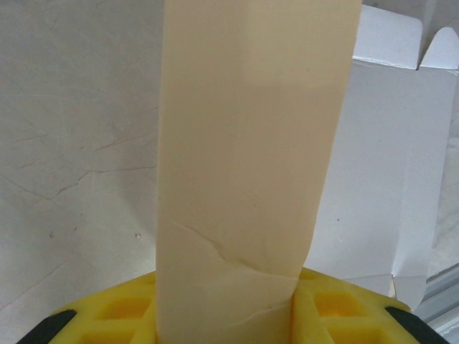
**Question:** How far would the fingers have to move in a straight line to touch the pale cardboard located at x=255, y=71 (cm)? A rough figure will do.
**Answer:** Roughly 7 centimeters.

